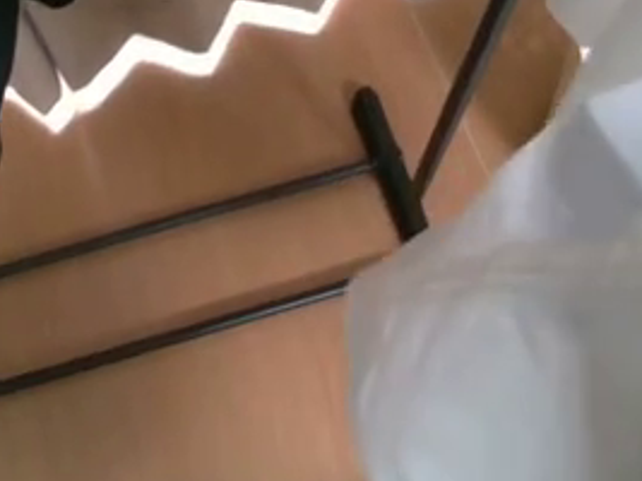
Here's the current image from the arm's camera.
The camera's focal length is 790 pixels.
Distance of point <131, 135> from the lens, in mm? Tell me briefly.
The distance from the camera to point <131, 135> is 1218 mm.

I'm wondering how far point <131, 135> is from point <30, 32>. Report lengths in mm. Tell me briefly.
The distance from point <30, 32> to point <131, 135> is 250 mm.

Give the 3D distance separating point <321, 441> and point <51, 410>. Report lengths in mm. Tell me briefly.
In the real scene, point <321, 441> and point <51, 410> are separated by 374 mm, point to point.

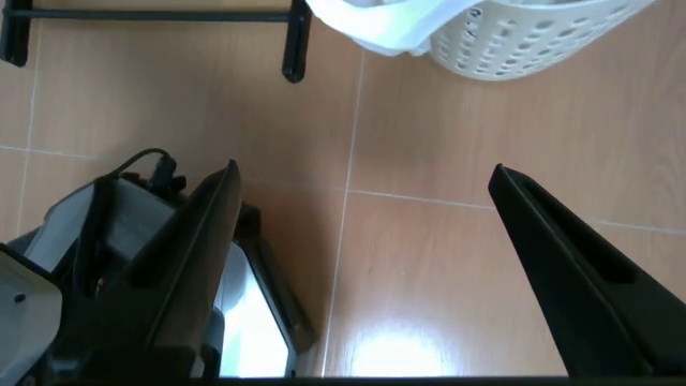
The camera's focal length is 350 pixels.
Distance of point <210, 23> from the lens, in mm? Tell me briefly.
The distance from the camera to point <210, 23> is 765 mm.

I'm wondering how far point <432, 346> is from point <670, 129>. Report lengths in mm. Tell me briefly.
The distance from point <670, 129> to point <432, 346> is 548 mm.

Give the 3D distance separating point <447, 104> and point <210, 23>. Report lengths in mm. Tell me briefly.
In the real scene, point <447, 104> and point <210, 23> are separated by 542 mm, point to point.

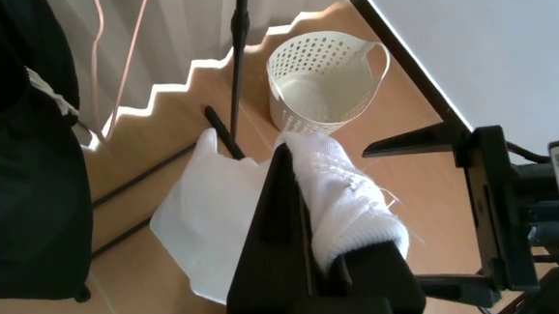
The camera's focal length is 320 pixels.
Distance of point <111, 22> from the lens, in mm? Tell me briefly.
The distance from the camera to point <111, 22> is 952 mm.

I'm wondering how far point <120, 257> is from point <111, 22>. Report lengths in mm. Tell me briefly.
The distance from point <111, 22> to point <120, 257> is 823 mm.

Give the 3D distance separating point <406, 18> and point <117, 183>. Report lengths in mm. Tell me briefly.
In the real scene, point <406, 18> and point <117, 183> are separated by 1476 mm, point to point.

